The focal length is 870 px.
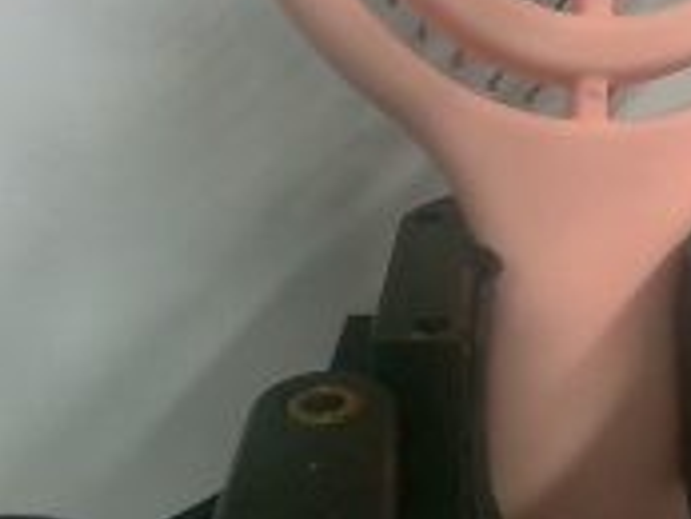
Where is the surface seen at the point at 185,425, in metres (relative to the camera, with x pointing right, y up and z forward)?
(-0.023, -0.025, 0.134)

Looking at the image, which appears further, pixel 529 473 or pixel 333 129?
pixel 333 129

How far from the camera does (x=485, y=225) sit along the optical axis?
8.8 centimetres

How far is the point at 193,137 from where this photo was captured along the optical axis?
5.56 inches

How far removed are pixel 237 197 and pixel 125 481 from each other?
0.045m

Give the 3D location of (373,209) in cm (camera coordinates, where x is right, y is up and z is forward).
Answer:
(0.5, 0.8, 13.6)

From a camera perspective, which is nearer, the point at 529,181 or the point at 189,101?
the point at 529,181

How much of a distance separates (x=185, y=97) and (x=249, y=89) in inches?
0.40

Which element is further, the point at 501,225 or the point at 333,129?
the point at 333,129

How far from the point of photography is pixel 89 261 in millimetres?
140

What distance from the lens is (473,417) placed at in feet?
0.258

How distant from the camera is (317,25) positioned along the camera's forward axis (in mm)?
84

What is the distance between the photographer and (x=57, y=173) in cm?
14.3

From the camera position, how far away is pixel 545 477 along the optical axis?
86 millimetres

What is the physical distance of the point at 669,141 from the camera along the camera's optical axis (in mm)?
83

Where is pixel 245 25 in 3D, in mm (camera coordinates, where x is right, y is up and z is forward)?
(-15, 38, 143)

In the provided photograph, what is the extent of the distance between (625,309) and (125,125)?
89mm

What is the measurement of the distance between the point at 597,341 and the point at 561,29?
3.1cm

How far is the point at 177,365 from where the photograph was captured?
13.6cm

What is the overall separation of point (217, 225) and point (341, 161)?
21 mm

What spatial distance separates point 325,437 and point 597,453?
0.032 m
